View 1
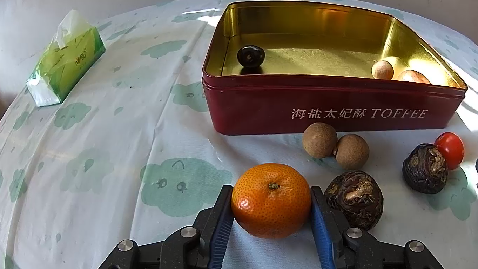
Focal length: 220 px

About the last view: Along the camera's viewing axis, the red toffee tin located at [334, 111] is 14.6 cm out.
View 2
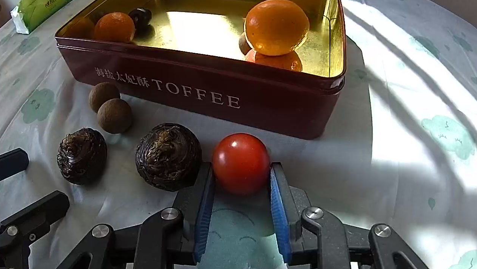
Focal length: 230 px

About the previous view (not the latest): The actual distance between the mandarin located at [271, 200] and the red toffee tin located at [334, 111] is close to 8.2 cm.
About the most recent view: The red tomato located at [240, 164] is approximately 2.8 cm in width.
